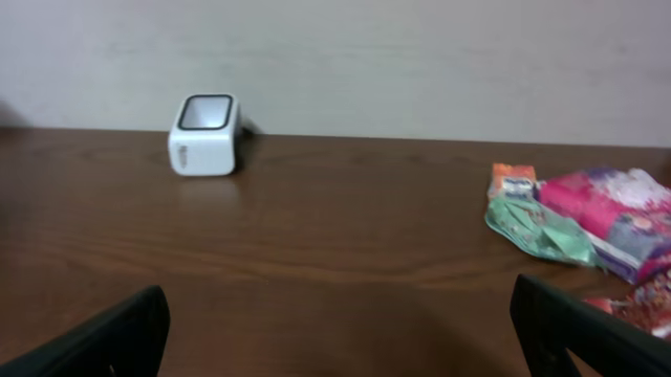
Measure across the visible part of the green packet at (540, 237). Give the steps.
Actual size ~ 4.8 cm
Endpoints: (532, 254), (554, 212)
Size in pixels = sqrt((554 - 532)**2 + (254 - 212)**2) = 47 px
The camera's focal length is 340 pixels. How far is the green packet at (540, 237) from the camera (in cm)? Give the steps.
Distance = focal length * actual size / size in pixels = 340 * 4.8 / 47 = 34.7 cm
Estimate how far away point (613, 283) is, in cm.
32.3
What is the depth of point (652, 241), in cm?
30.1
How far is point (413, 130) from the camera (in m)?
0.608
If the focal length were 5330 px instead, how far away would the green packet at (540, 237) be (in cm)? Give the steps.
Distance = focal length * actual size / size in pixels = 5330 * 4.8 / 47 = 544.3 cm
